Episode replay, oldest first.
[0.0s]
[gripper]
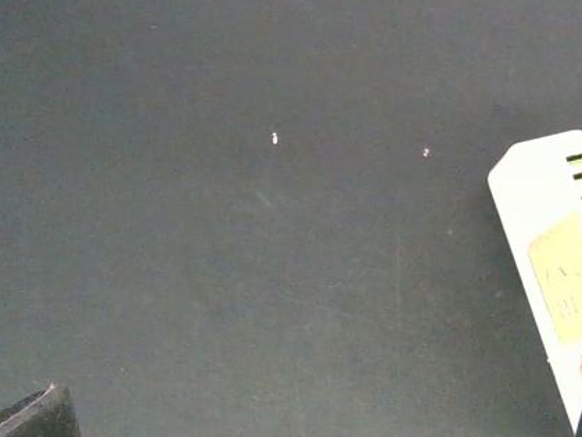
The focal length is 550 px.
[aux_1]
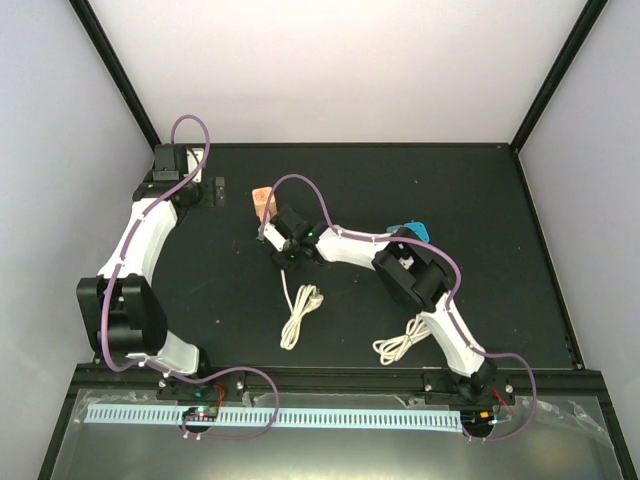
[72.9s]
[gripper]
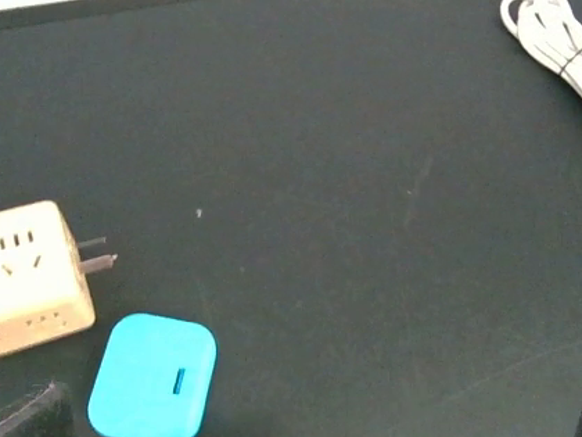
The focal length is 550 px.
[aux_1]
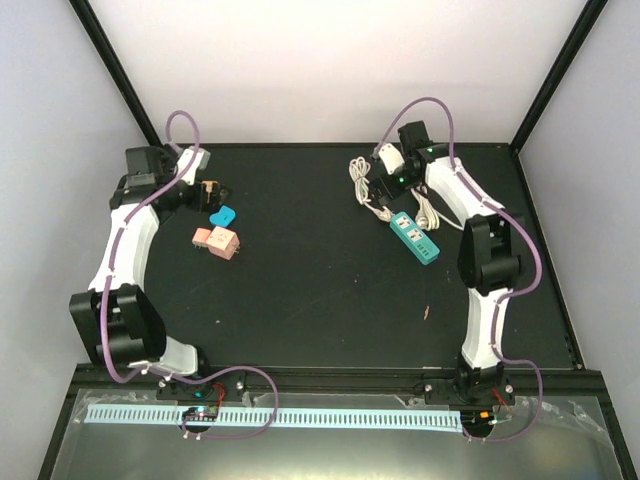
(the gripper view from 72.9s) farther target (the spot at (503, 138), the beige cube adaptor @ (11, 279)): The spot at (503, 138)
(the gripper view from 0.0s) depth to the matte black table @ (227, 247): 0.296 metres
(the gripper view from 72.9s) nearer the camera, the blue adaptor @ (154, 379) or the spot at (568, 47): The blue adaptor @ (154, 379)
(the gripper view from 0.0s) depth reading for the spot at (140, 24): 0.342 metres
